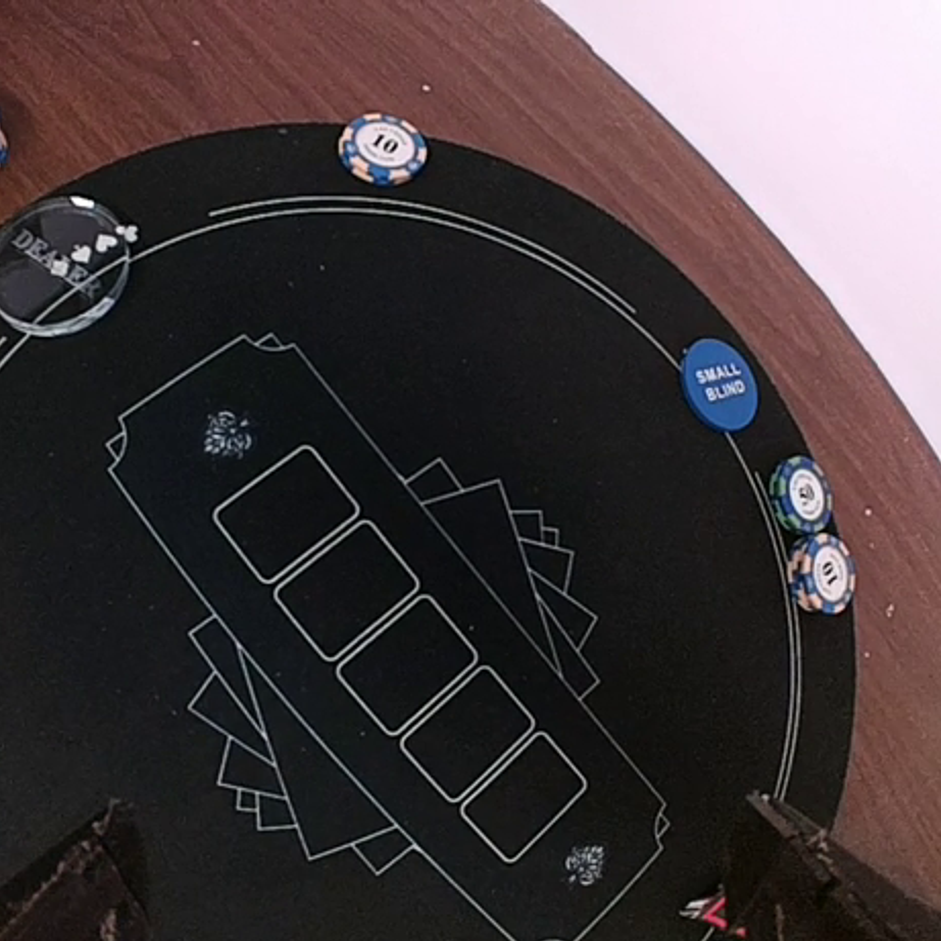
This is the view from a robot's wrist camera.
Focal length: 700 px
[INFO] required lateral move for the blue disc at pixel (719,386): right
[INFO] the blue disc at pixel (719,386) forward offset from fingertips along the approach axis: 25 cm
